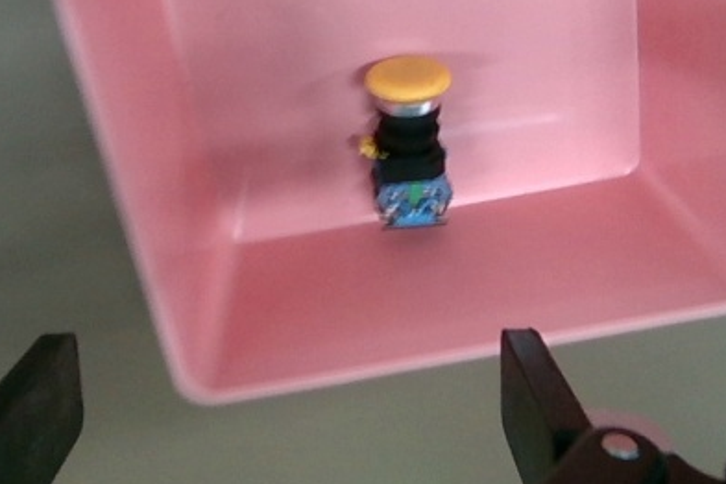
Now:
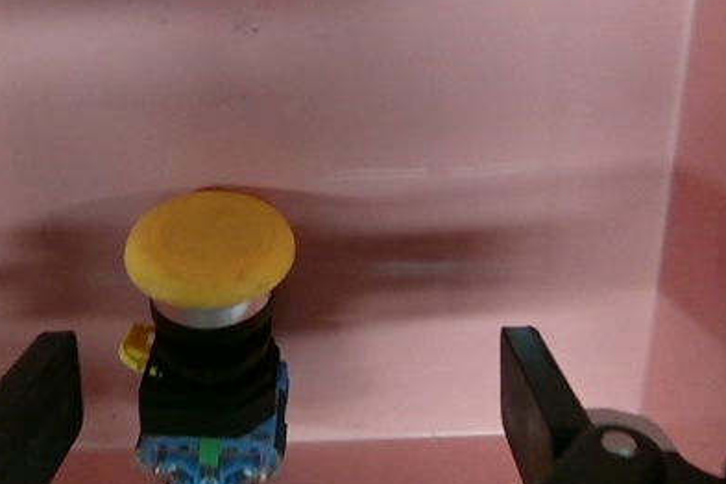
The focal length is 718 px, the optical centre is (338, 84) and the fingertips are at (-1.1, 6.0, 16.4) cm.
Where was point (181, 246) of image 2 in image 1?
[393, 76]
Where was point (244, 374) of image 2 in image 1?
[429, 146]
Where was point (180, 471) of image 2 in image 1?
[398, 209]
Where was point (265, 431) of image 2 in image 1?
[442, 179]
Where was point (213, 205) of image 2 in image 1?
[403, 61]
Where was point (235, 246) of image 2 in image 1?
[421, 73]
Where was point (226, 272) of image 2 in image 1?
[419, 83]
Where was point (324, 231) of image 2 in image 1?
[459, 74]
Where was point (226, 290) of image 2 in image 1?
[421, 92]
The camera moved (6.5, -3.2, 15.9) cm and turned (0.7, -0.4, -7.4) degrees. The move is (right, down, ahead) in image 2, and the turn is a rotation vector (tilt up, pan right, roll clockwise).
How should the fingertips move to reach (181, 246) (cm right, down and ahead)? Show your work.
Same point in image 1: (393, 76)
Lens distortion: small
Without the rotation = (393, 76) rotated by (-0.7, 0.4, 7.4) degrees = (398, 92)
Parallax in x = 398 - 181 = 217 px
Pixels from centre = 398 - 338 = 60 px
Depth = (focal length * move right - pixels from centre * move ahead) / parallax = (718 * 6.5 - 60 * 15.9) / 217 = (4667 - 954) / 217 = 3713 / 217 = 17.1 cm
Right of the camera = (x - centre x) * depth / focal length = (181 - 338) * 17.1 / 718 = -3.7 cm
Down from the camera = (y - centre y) * depth / focal length = (246 - 84) * 17.1 / 718 = 3.9 cm
From the fingertips = (right, down, depth) - fingertips = (-3.7, 3.9, 17.1) - (-1.1, 6.0, 16.4) = (-2.6, -2.1, 0.7) cm
Between the fingers? no
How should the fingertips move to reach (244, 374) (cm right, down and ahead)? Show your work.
Same point in image 1: (429, 146)
Lens distortion: small
Without the rotation = (429, 146) rotated by (-0.7, 0.4, 7.4) degrees = (425, 166)
Parallax in y = 166 - 374 = -208 px
Pixels from centre = 166 - 84 = 82 px
Depth = (focal length * move down - pixels from centre * move ahead) / parallax = (718 * (-3.2) - 82 * 15.9) / (-208) = (-2297.6 - 1303.8) / (-208) = -3601.4 / (-208) = 17.3 cm
Right of the camera = (x - centre x) * depth / focal length = (244 - 338) * 17.3 / 718 = -2.3 cm
Down from the camera = (y - centre y) * depth / focal length = (374 - 84) * 17.3 / 718 = 7.0 cm
From the fingertips = (right, down, depth) - fingertips = (-2.3, 7.0, 17.3) - (-1.1, 6.0, 16.4) = (-1.2, 1.0, 0.9) cm
Between the fingers? maybe
